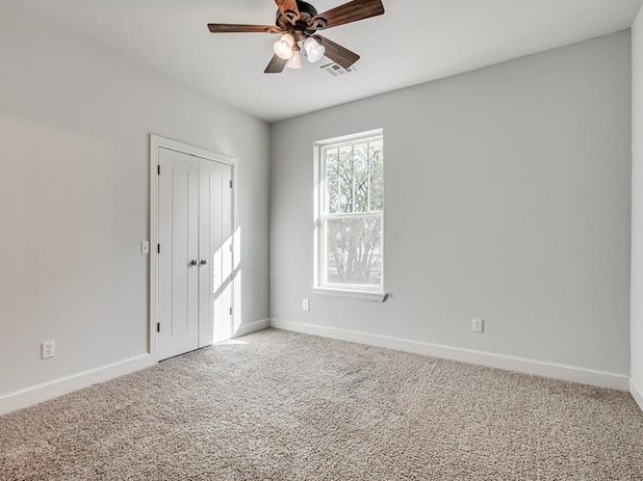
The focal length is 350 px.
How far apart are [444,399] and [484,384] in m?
0.46

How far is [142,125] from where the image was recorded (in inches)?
123

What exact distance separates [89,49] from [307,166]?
2373 millimetres

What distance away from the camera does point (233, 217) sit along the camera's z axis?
4099 mm

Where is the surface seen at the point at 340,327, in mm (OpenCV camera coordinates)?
(221, 1011, 4038)

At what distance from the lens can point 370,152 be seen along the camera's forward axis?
3.98 m

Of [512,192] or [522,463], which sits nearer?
[522,463]

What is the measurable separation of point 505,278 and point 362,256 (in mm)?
1490

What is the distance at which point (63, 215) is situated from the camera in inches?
102

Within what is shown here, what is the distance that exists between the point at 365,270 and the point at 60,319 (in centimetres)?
283

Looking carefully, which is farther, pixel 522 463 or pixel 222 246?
pixel 222 246

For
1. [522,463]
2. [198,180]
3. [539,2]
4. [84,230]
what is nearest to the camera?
[522,463]

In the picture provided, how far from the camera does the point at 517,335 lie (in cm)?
303

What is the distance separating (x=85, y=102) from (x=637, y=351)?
4485mm

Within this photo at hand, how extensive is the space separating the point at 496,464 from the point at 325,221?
9.81ft

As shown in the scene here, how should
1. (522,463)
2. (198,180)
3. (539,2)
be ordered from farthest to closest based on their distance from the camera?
(198,180) > (539,2) > (522,463)

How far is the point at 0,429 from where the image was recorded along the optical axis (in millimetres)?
2079

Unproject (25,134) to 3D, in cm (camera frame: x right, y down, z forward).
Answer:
(-205, -74, 239)

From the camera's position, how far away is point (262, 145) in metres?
4.53

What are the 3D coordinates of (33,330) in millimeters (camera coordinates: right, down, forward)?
(-2013, 632, 2420)

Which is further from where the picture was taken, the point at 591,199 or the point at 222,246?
the point at 222,246

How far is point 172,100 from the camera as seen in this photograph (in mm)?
3376

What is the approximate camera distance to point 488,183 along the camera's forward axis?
317 cm
